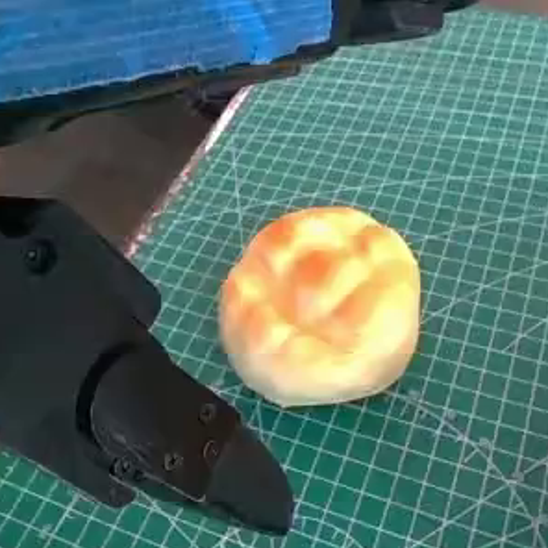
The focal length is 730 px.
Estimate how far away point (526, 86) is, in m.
0.398
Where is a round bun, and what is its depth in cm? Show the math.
Position in the image: (323, 304)
Edge pixels: (217, 311), (418, 300)
Apparent size = √((418 - 217)² + (311 - 300)²) = 201 px
Physical size ≈ 7.5 cm
Depth = focal length × physical size / apparent size = 730 × 7.5 / 201 = 27.2 cm
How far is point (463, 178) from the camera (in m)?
0.352
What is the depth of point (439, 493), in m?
0.248
